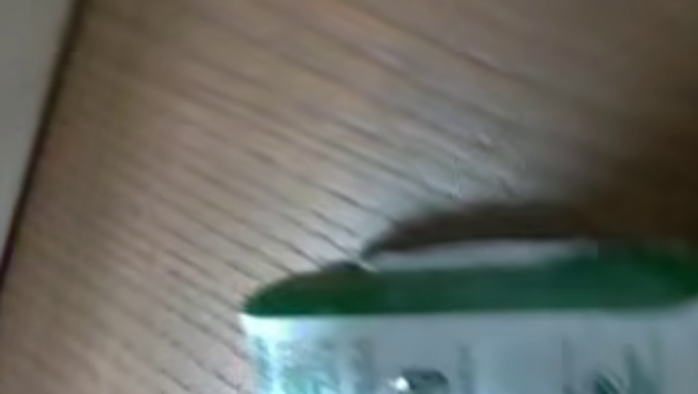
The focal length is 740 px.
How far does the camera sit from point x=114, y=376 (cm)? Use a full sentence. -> Point x=114, y=376 appears at a camera distance of 15 cm.
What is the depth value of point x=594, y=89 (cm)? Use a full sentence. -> In this image, the depth of point x=594, y=89 is roughly 9 cm.
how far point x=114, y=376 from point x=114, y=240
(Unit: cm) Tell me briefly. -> Straight-line distance, point x=114, y=376 to point x=114, y=240: 3 cm.
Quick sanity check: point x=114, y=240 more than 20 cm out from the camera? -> No.
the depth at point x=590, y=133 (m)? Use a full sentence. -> The depth of point x=590, y=133 is 0.10 m.
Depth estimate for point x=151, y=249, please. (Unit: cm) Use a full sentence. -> Point x=151, y=249 lies at roughly 14 cm from the camera.
